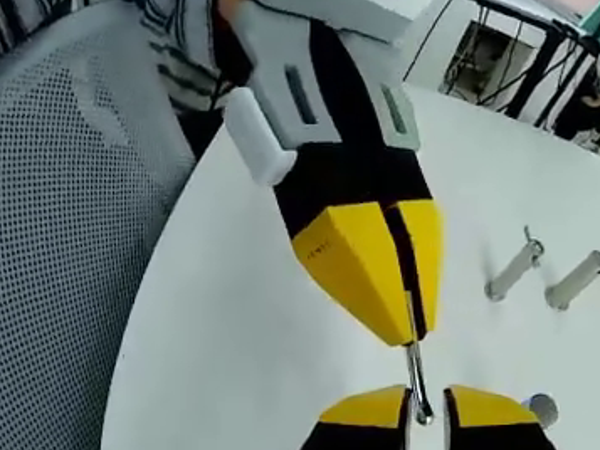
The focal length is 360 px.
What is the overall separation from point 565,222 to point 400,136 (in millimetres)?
318

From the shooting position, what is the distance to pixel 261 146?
0.107 m

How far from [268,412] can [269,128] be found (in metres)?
0.155

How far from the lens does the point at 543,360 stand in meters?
0.208

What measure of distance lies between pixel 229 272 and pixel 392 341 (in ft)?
0.515

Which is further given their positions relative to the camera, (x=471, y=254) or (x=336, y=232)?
(x=471, y=254)

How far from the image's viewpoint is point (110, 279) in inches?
8.90

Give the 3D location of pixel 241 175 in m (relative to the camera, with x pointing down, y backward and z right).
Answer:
(-0.042, -0.302, -0.052)

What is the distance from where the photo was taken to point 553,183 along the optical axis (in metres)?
0.365

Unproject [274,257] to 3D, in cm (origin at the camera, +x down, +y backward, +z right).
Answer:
(2.3, -25.2, -1.8)

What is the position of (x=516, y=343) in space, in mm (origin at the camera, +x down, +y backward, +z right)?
(91, -218, 157)

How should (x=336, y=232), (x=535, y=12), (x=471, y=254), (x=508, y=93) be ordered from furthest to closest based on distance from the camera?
(x=508, y=93)
(x=535, y=12)
(x=471, y=254)
(x=336, y=232)

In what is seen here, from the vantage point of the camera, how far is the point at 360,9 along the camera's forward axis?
123mm

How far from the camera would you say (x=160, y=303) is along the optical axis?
219 mm

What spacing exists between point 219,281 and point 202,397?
7.8 cm

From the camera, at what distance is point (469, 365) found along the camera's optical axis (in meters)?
0.207

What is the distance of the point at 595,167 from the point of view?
0.425m

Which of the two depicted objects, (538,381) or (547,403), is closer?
(547,403)

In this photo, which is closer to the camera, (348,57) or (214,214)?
(348,57)

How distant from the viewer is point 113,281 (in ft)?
0.749

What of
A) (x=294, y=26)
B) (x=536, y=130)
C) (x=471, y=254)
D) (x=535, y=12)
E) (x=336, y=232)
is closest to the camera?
(x=336, y=232)

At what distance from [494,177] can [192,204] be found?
314 mm

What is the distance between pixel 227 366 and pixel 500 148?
0.401 meters
